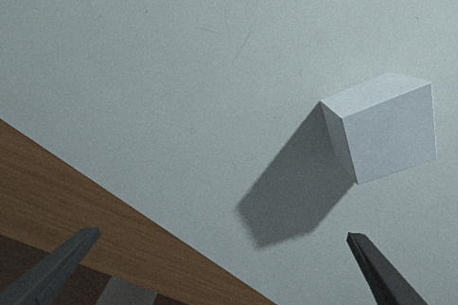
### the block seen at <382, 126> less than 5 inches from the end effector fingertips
yes

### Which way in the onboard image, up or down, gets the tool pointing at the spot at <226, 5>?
Looks like up.

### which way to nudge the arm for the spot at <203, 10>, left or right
Left.

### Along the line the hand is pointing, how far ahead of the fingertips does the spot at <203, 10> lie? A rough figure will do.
Roughly 4 inches.

